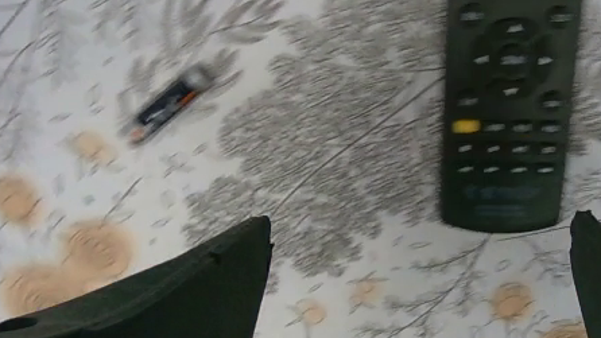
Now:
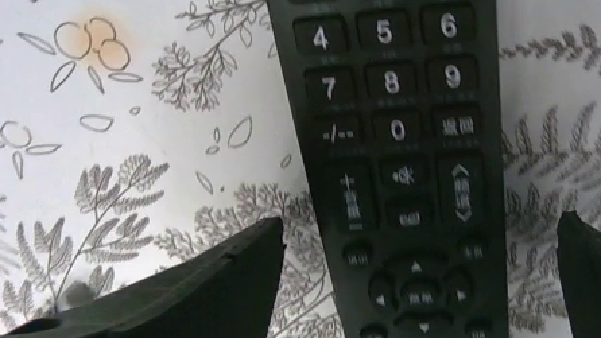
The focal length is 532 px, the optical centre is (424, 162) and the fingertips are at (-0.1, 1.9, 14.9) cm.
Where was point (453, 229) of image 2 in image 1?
out of view
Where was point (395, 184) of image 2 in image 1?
out of view
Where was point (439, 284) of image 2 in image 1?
[527, 51]
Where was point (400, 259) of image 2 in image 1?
[501, 23]
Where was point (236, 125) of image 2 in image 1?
out of view
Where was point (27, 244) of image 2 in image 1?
[173, 17]
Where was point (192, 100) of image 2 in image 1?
out of view
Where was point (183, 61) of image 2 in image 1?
out of view
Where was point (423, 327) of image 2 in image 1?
[507, 93]
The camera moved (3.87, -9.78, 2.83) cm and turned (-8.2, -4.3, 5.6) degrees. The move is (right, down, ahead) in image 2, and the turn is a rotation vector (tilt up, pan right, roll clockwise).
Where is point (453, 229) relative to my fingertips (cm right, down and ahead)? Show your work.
In image 1: out of view, so can't triangulate
Depth by eye ≈ 13.0 cm
Right of the camera = (x - centre x) * depth / focal length = (453 - 424) * 13.0 / 532 = 0.7 cm
Down from the camera = (y - centre y) * depth / focal length = (229 - 162) * 13.0 / 532 = 1.6 cm
From the fingertips = (right, down, depth) - fingertips = (0.7, 1.6, 13.0) - (-0.1, 1.9, 14.9) = (0.8, -0.3, -1.9) cm
Would the fingertips close on that exact spot? maybe
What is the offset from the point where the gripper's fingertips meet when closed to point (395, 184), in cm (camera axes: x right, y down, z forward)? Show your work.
In image 1: out of view, so can't triangulate
Depth by eye ≈ 12.5 cm
Right of the camera = (x - centre x) * depth / focal length = (395 - 424) * 12.5 / 532 = -0.7 cm
Down from the camera = (y - centre y) * depth / focal length = (184 - 162) * 12.5 / 532 = 0.5 cm
From the fingertips = (right, down, depth) - fingertips = (-0.7, 0.5, 12.5) - (-0.1, 1.9, 14.9) = (-0.6, -1.4, -2.4) cm
Would the fingertips close on that exact spot? no
